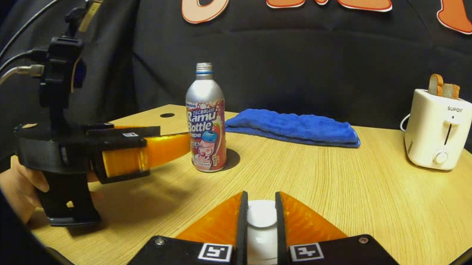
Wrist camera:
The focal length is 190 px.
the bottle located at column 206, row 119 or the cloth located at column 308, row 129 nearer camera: the bottle
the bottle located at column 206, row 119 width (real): 2 inches
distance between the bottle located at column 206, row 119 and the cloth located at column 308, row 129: 11 inches
